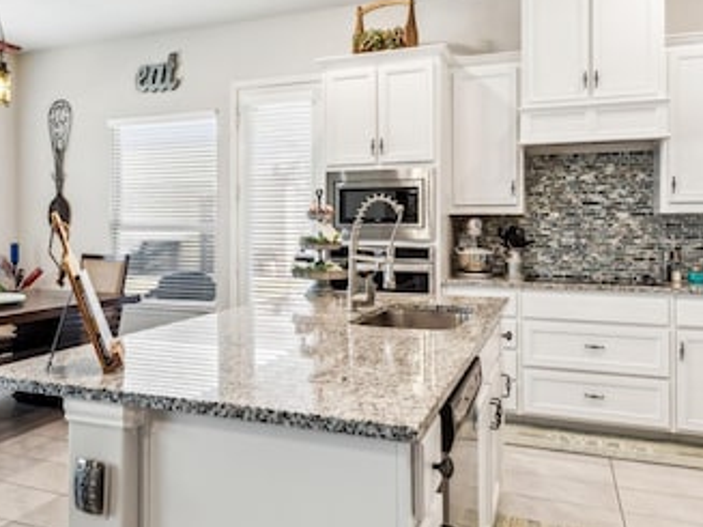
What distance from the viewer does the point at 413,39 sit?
4274mm

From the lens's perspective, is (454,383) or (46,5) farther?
(46,5)

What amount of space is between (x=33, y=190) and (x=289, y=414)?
18.2ft

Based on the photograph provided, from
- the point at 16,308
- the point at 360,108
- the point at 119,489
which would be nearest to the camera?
the point at 119,489

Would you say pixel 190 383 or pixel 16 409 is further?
pixel 16 409

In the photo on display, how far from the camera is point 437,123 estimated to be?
4.10 metres

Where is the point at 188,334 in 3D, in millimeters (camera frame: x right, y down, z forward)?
(-532, 225, 2080)

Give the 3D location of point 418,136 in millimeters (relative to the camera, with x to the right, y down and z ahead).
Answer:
(407, -814, 4151)

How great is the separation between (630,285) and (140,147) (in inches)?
155

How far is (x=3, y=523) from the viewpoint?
104 inches

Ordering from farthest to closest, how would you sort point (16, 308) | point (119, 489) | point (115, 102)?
point (115, 102), point (16, 308), point (119, 489)

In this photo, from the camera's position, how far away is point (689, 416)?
387 centimetres

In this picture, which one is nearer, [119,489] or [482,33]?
[119,489]

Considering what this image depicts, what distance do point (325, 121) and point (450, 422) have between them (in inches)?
124

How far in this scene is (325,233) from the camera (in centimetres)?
283

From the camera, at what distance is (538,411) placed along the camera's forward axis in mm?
4091

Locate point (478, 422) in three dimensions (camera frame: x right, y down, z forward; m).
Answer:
(0.38, 0.48, 2.13)

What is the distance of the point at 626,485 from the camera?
340cm

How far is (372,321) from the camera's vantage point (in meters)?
2.61

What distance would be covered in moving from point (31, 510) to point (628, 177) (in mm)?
3854

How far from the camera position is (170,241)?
5.49m

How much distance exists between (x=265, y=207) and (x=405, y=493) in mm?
4002

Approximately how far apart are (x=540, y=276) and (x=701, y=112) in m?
1.34
